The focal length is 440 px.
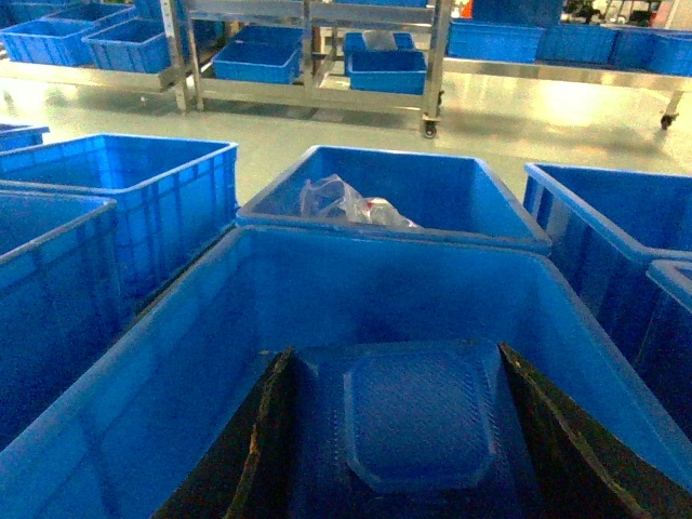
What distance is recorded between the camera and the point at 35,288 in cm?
39.6

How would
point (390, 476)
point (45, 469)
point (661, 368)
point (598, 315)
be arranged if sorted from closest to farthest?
point (390, 476) < point (45, 469) < point (661, 368) < point (598, 315)

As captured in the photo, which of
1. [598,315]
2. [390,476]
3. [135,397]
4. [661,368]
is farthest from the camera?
[598,315]

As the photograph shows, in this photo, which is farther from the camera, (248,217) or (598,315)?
(598,315)

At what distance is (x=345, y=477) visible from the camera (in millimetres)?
73

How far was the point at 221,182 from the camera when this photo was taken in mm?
852

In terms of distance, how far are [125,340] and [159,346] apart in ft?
0.083

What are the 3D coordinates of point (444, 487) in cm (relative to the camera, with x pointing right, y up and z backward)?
(1.5, -3.6, -7.1)

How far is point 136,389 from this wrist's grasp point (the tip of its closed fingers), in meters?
0.227

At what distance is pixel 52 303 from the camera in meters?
0.420

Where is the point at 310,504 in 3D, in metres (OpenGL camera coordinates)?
(-0.008, -0.041, -0.074)

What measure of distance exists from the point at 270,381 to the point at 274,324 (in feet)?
1.435

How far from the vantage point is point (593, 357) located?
29.8 centimetres

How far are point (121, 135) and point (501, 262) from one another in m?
0.854

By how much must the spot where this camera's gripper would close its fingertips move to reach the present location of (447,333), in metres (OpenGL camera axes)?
(0.094, -0.051, -0.385)

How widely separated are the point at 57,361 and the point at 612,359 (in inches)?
19.43

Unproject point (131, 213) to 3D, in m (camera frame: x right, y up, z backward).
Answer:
(-0.289, 0.070, -0.562)

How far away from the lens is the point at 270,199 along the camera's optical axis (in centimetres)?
57.0

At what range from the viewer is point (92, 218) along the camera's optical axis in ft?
1.534

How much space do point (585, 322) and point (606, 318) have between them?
0.802 feet

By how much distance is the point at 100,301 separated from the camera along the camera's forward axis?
498 mm

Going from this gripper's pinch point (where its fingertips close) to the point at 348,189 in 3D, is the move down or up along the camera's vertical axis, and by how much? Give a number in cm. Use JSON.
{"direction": "up", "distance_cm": 14.6}

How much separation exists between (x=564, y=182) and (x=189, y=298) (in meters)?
0.768

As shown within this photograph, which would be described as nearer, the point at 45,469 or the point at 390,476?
the point at 390,476

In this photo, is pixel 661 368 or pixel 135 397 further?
pixel 661 368

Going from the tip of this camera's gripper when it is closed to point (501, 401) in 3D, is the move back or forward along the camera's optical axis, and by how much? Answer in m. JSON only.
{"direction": "back", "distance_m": 0.021}

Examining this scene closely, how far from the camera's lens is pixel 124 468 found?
0.261m
